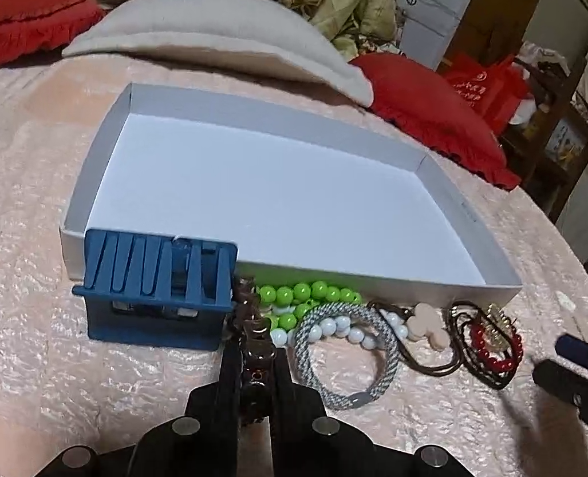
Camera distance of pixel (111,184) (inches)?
roughly 8 in
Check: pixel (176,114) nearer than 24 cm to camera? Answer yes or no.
no
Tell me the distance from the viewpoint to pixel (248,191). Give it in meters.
roughly 0.26 m
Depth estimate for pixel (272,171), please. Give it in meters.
roughly 0.29 m
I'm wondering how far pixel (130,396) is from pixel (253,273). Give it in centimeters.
roughly 8 cm
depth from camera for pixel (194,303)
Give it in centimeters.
roughly 12 cm
